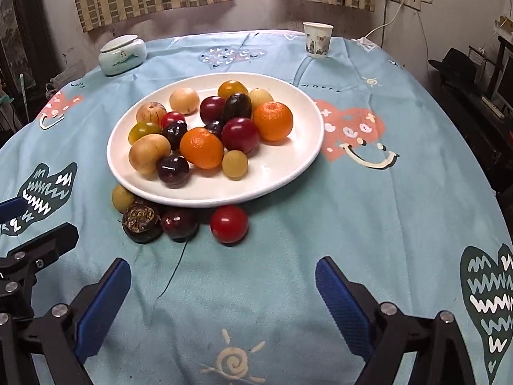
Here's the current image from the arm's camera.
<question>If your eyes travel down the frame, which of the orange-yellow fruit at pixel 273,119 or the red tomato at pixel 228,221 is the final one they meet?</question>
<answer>the red tomato</answer>
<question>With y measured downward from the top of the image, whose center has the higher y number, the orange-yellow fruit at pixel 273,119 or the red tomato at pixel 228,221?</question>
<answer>the red tomato</answer>
